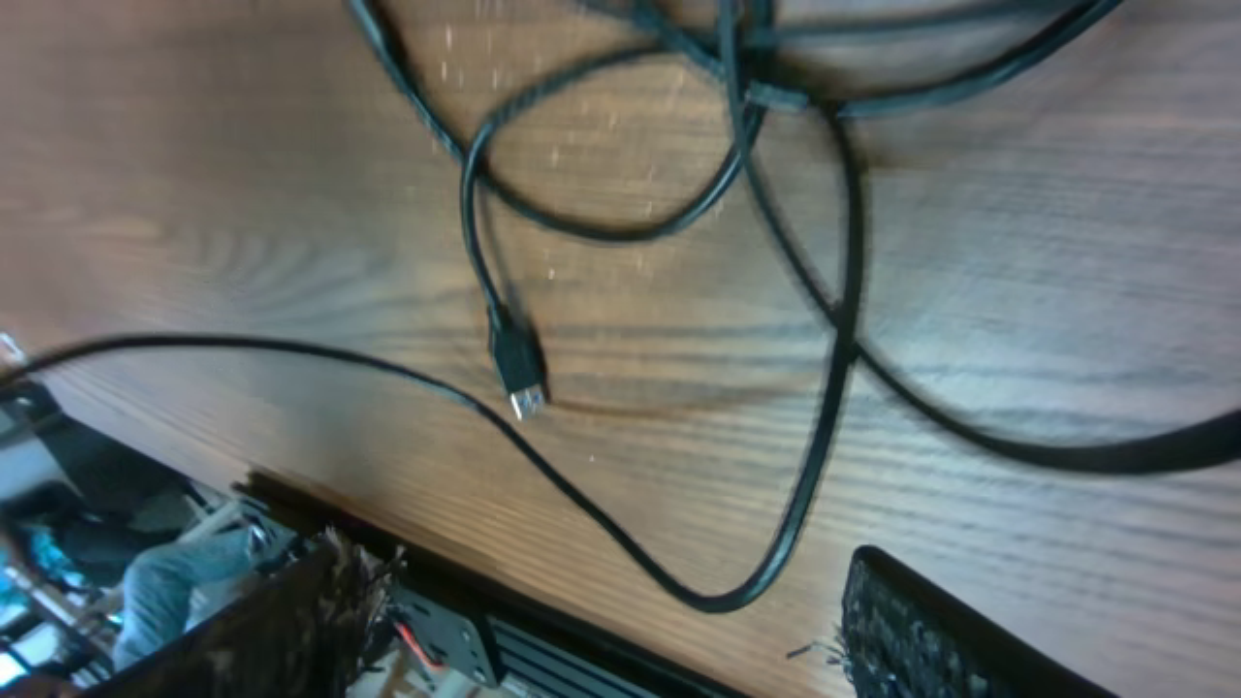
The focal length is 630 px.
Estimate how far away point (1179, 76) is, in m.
0.115
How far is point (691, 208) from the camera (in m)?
0.179
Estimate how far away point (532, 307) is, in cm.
23.3
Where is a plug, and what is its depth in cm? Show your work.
Pixel: (514, 342)
Edge pixels: (496, 369), (542, 353)
Size in the image = sqrt((542 - 496)^2 + (369 - 353)^2) = 49 px
Physical size: about 1.9 cm
Distance from the camera = focal length * physical size / size in the image = 630 * 1.9 / 49 = 24.4 cm
